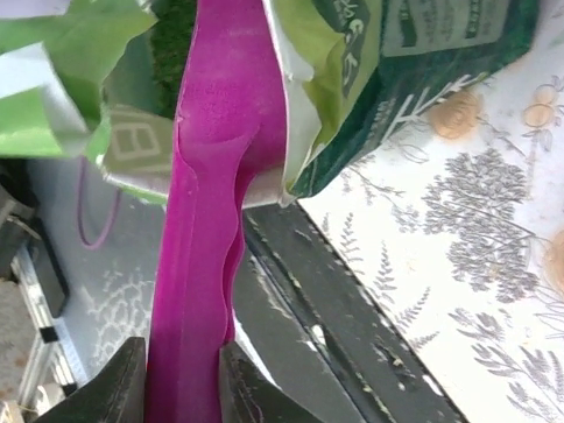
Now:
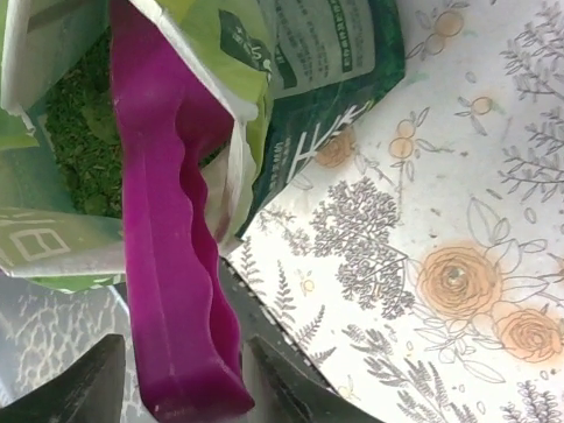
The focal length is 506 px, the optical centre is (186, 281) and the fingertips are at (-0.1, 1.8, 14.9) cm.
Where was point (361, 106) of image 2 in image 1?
[474, 76]
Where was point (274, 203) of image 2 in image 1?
[380, 174]
